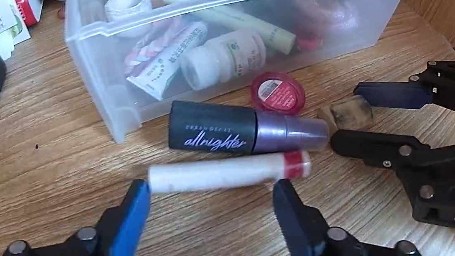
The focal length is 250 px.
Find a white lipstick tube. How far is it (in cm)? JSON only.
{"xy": [269, 167], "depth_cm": 12.1}
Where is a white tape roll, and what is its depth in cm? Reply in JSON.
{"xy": [128, 3], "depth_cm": 18.4}
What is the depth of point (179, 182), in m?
0.116
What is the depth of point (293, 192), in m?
0.096
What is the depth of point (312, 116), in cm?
16.1
